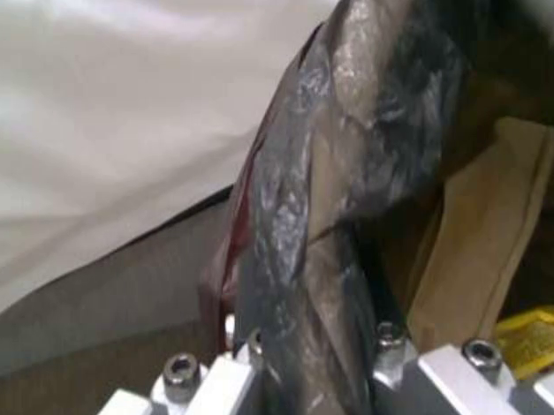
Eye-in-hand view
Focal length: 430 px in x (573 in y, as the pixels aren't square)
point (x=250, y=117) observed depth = 0.301 meters
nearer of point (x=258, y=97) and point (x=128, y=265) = point (x=258, y=97)
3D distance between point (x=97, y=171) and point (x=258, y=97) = 0.113 meters
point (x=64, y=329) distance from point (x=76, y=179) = 0.272 meters
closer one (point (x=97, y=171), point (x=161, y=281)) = point (x=97, y=171)
